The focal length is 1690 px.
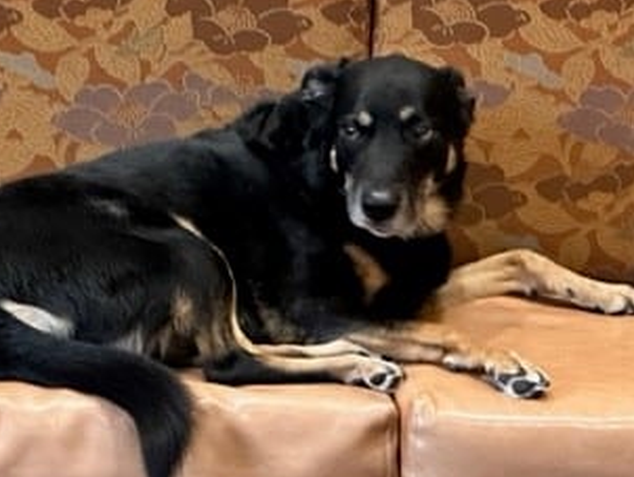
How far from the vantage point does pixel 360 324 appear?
2.38m

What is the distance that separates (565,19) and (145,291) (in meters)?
0.90

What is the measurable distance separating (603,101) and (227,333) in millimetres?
814

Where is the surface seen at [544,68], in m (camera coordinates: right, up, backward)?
(0.37, 0.28, -2.73)

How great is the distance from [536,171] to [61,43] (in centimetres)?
79

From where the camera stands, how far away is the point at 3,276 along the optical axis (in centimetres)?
225

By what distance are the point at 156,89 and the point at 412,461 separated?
85 centimetres

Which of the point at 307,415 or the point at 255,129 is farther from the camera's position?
the point at 255,129

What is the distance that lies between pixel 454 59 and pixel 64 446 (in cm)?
99

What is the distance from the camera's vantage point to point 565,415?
213cm

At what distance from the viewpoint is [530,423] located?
2.12 meters

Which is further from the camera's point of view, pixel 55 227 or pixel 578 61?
pixel 578 61

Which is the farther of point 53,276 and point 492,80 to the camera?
point 492,80

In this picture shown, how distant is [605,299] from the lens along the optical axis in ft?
8.56

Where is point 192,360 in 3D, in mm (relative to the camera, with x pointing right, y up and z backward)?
(-166, -161, -2256)

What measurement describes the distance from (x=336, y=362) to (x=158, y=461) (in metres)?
0.29

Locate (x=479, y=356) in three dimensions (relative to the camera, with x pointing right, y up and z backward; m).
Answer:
(0.22, -0.16, -2.26)

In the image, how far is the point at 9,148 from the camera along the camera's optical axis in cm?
269

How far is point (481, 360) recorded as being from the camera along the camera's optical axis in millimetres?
2250

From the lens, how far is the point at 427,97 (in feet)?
7.99

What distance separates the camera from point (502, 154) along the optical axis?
2737mm
